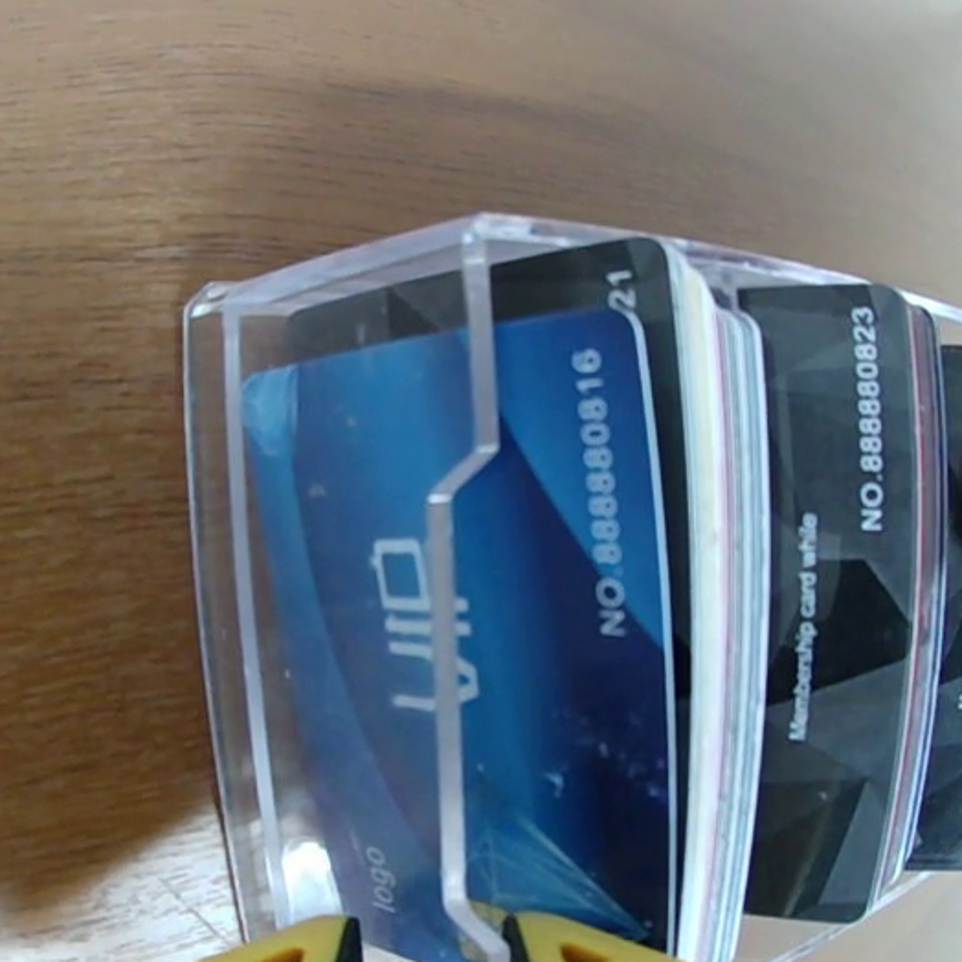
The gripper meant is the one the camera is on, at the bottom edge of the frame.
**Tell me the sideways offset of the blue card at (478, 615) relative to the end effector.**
right: 0.1 cm

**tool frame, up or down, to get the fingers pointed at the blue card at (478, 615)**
up

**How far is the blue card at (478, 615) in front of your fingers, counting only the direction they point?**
0.8 cm

